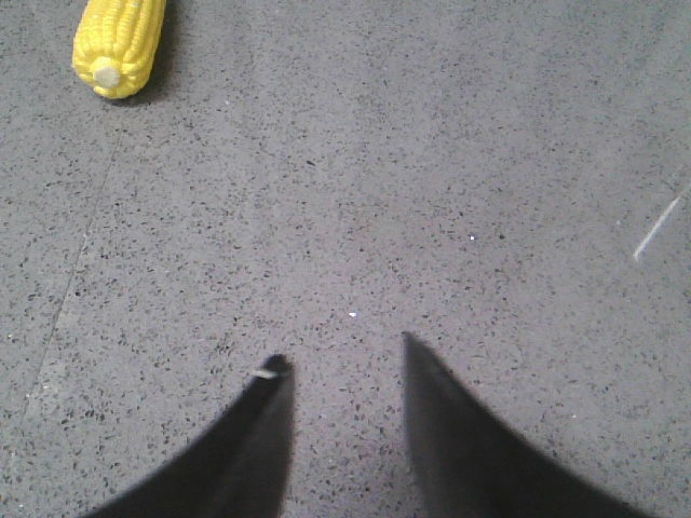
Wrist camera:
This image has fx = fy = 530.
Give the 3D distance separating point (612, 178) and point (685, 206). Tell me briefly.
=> I'd say 4.5 centimetres.
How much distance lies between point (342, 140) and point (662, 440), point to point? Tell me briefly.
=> About 24.2 centimetres, straight-line.
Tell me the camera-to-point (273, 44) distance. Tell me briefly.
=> Maybe 41.2 centimetres.
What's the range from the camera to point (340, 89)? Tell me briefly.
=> 38.5 centimetres from the camera.
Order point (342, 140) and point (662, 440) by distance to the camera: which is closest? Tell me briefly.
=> Point (662, 440) is closer.
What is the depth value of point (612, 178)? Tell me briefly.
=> That's 34.4 centimetres.
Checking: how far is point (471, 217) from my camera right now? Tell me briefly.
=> Roughly 32.0 centimetres from the viewpoint.
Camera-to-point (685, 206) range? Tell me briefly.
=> That's 33.2 centimetres.
